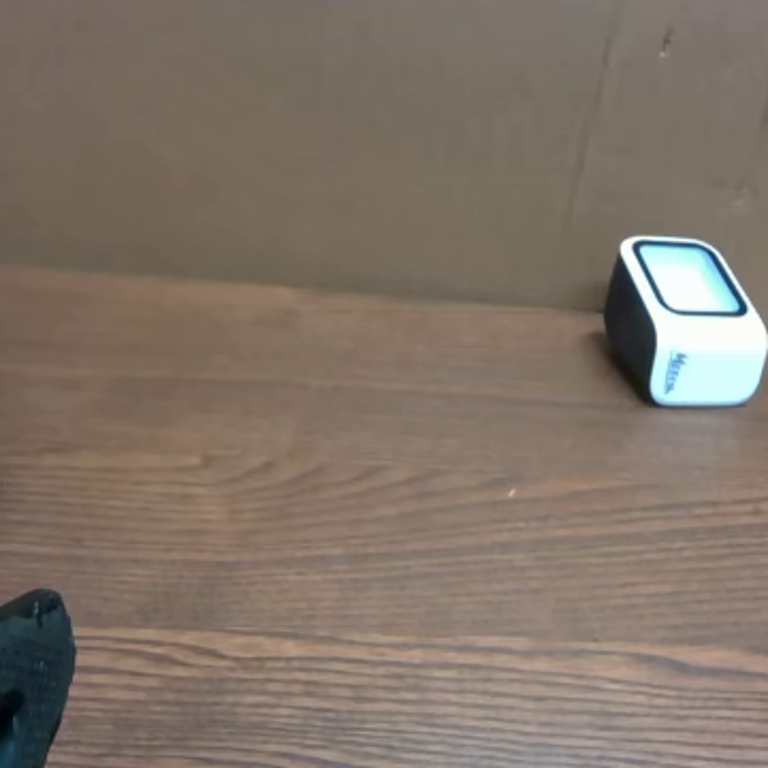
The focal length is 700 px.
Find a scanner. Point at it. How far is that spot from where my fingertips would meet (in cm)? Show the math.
Where the fingertips would meet: at (417, 631), depth ≈ 9.5 cm
Scanner: at (688, 323), depth ≈ 48.2 cm
Forward = object depth - fingertip depth = 48.2 - 9.5 = 38.7 cm
Right of the fingertips ≈ 18.4 cm
Down from the fingertips ≈ -7.8 cm
Distance = √(forward² + right² + down²) = √(38.7² + 18.4² + (-7.8)²) = 43.6 cm
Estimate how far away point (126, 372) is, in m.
0.461
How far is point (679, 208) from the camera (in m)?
0.600
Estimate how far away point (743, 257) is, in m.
0.623
